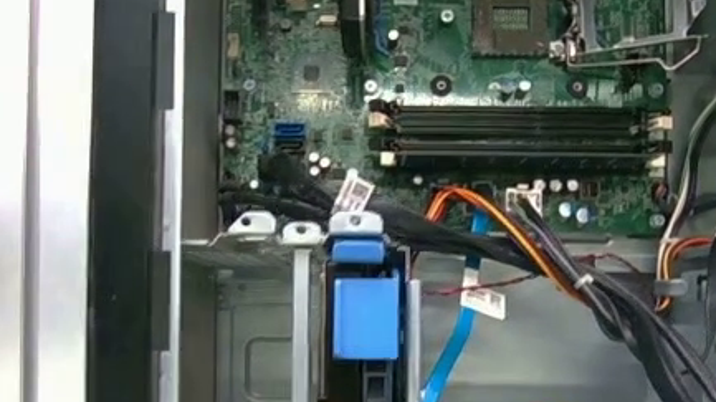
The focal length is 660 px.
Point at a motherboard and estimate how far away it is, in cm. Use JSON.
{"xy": [400, 47], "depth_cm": 36.0}
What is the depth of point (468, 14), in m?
0.360
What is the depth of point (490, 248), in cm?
30.7
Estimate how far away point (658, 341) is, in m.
0.271
